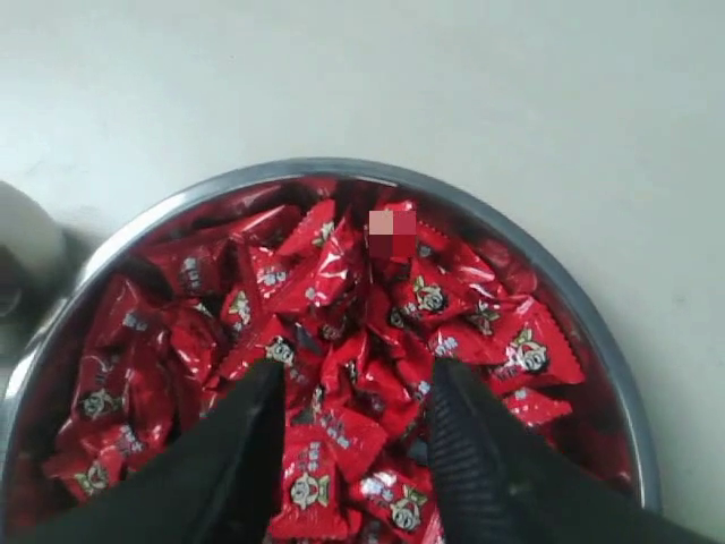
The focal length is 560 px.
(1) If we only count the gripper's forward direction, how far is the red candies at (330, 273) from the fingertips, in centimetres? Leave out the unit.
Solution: 9.1
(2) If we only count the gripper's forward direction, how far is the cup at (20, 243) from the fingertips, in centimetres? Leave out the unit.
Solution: 9.9
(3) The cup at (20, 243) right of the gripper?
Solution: no
